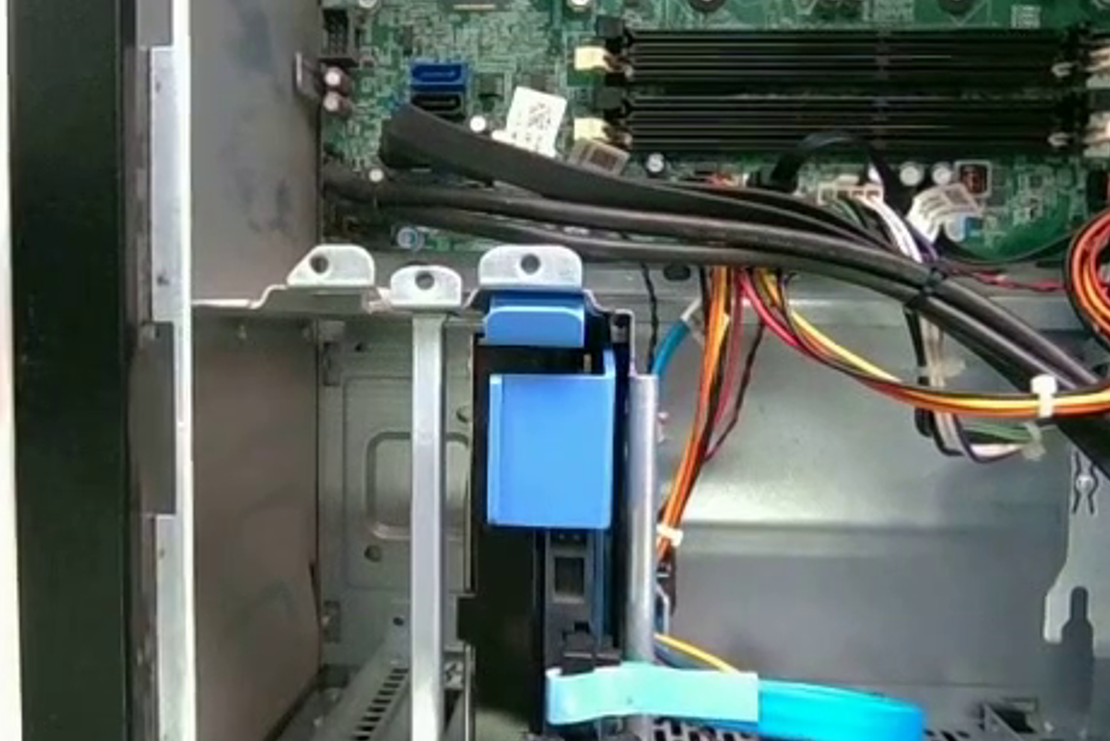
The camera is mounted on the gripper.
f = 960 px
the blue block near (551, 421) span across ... 2.1 cm.
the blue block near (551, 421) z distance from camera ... 16.3 cm.
